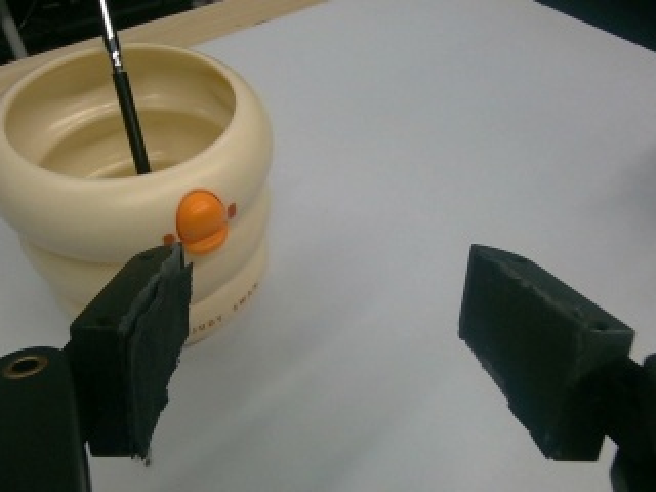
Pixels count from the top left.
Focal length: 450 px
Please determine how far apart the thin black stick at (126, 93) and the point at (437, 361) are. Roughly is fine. ~18 centimeters
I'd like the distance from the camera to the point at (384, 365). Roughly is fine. ~21 centimeters
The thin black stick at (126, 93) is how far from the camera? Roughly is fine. ~17 centimeters
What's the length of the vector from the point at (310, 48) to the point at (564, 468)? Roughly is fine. ~35 centimeters
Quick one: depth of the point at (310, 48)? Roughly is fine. ~39 centimeters
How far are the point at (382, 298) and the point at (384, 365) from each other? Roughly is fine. ~4 centimeters
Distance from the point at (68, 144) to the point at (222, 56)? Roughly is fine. ~21 centimeters
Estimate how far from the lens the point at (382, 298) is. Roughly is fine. ~24 centimeters
